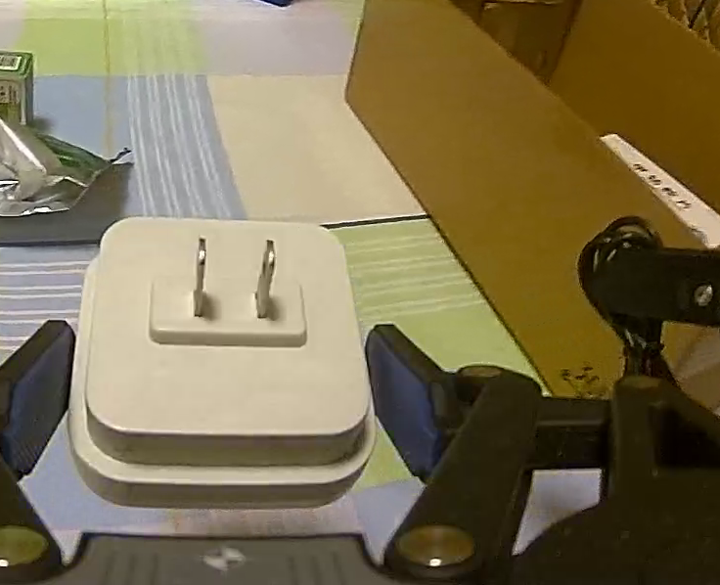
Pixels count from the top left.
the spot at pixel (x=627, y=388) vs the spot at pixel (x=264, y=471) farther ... the spot at pixel (x=264, y=471)
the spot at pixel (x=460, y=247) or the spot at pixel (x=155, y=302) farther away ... the spot at pixel (x=460, y=247)
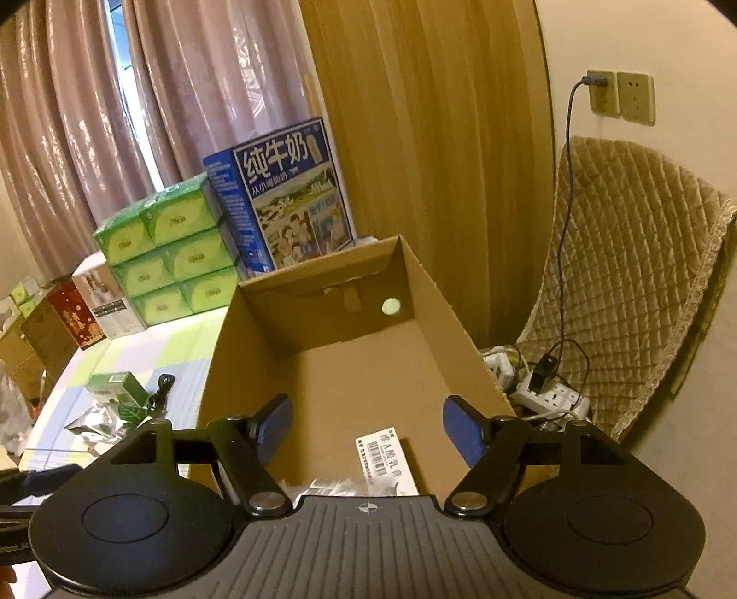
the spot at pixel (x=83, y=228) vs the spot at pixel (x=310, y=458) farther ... the spot at pixel (x=83, y=228)
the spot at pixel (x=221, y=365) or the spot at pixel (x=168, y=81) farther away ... the spot at pixel (x=168, y=81)
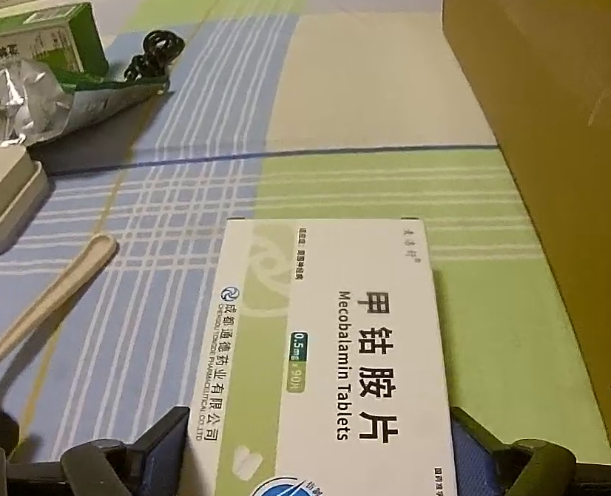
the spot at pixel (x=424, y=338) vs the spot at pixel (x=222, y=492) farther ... the spot at pixel (x=424, y=338)
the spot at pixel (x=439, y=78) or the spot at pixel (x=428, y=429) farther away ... the spot at pixel (x=439, y=78)
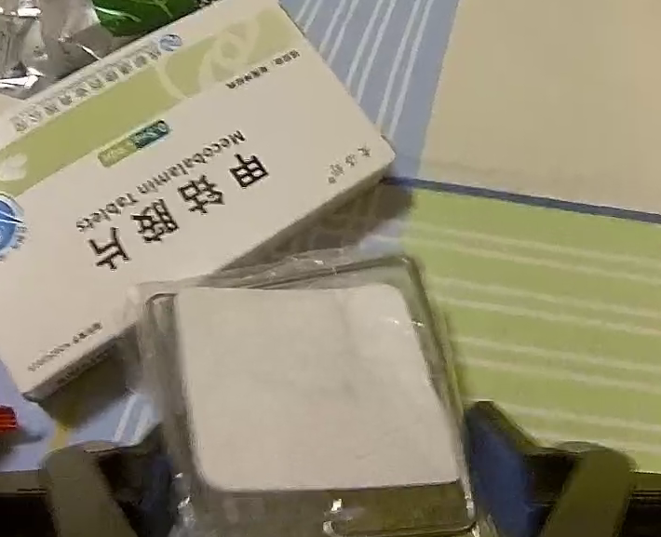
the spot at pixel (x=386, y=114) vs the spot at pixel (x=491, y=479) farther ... the spot at pixel (x=386, y=114)
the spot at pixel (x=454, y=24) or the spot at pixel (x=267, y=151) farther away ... the spot at pixel (x=454, y=24)
